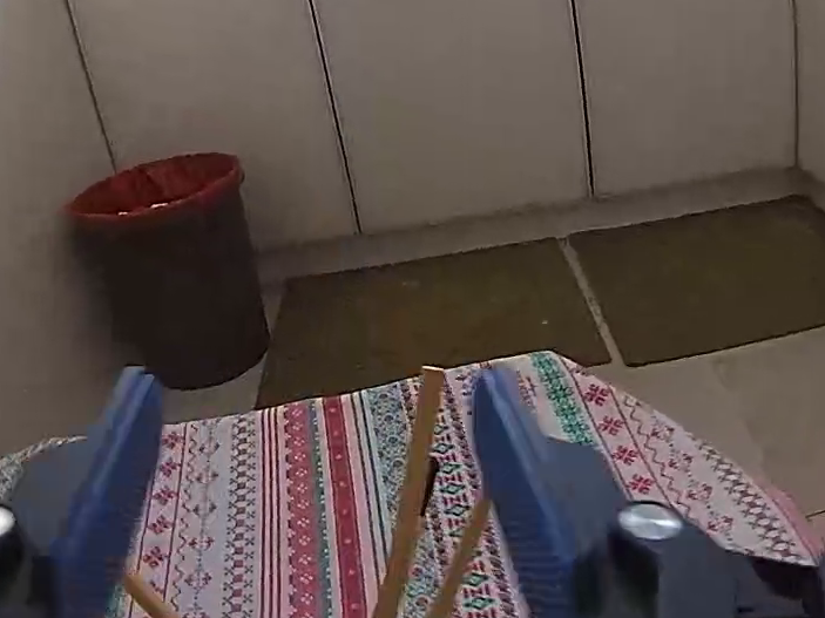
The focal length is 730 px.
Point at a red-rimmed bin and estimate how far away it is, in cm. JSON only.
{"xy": [164, 231], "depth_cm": 93.9}
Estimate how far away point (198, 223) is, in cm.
95.4
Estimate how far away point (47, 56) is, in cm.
103.9
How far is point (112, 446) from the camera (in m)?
0.09
